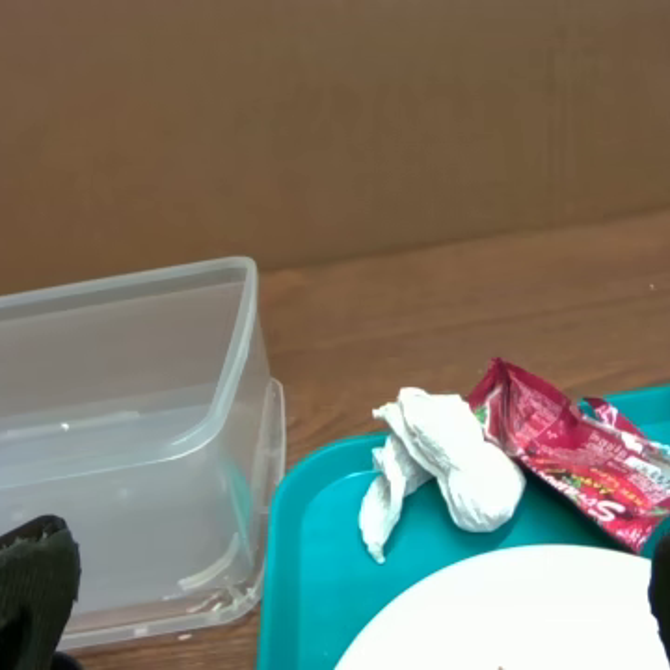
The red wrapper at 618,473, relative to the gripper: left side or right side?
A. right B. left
A

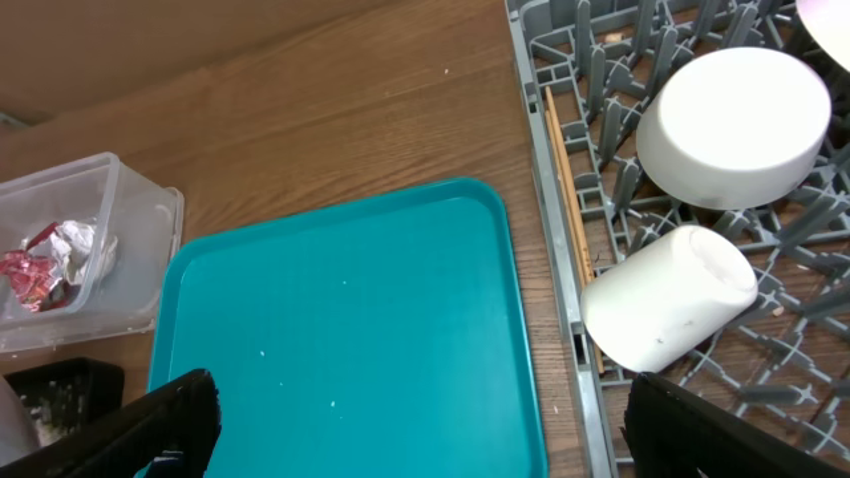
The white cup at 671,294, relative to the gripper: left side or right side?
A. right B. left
A

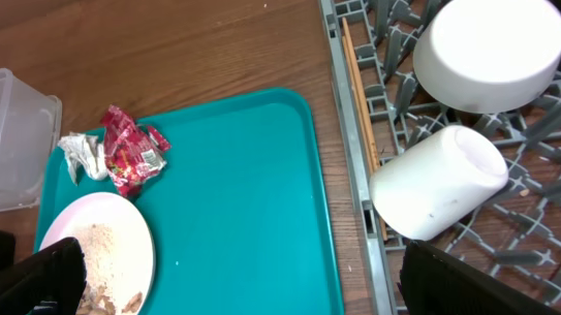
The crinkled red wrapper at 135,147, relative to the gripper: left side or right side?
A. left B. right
A

